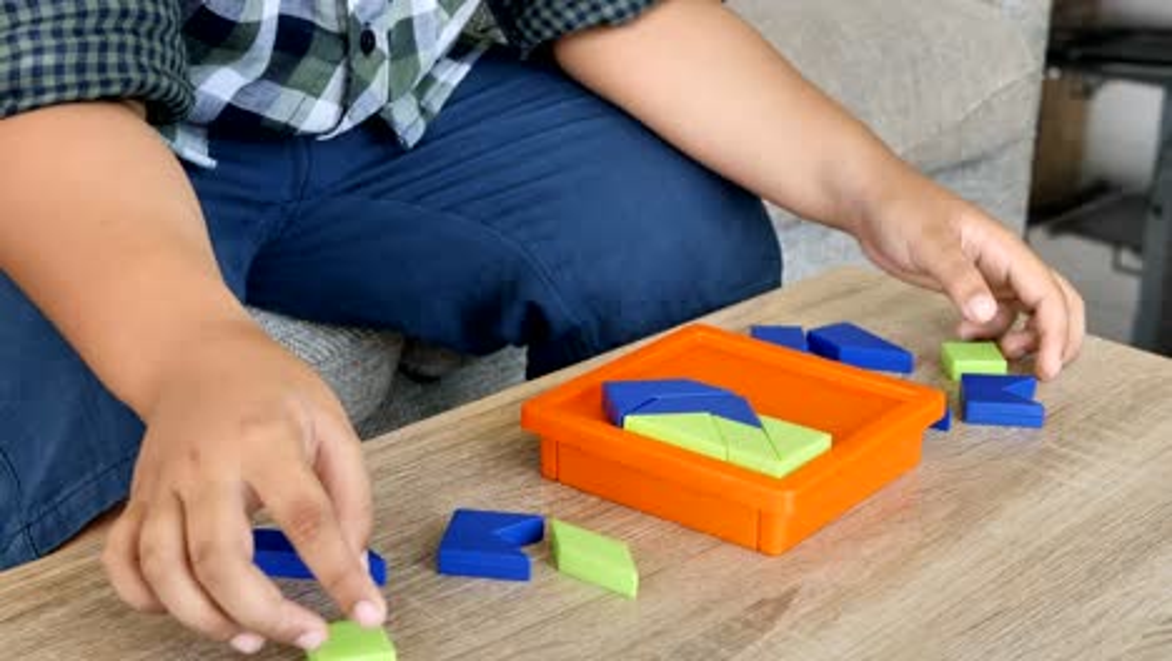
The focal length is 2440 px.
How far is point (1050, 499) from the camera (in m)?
0.965
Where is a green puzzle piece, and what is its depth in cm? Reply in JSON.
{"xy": [682, 431], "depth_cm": 95.7}
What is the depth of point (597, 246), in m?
1.224
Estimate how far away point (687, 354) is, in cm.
106.8
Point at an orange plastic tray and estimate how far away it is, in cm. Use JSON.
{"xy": [727, 486], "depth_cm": 92.8}
